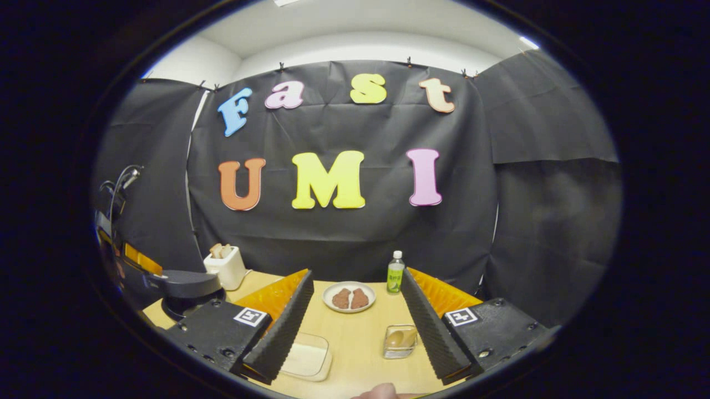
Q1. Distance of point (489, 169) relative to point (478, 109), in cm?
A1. 45.1

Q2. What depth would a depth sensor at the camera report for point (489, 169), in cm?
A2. 77.2

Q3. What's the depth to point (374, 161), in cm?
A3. 82.3

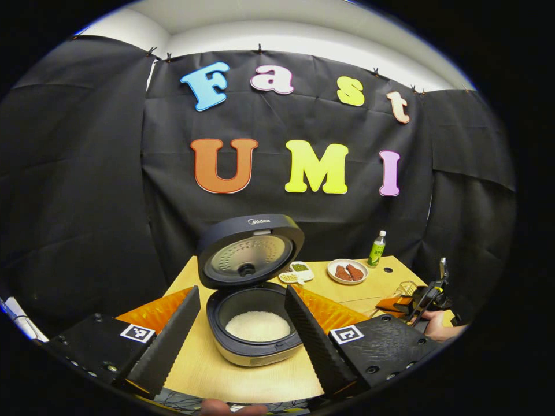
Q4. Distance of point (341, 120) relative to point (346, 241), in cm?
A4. 73.3

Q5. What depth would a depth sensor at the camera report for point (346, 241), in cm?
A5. 95.4

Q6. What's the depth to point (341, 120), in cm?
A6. 83.2

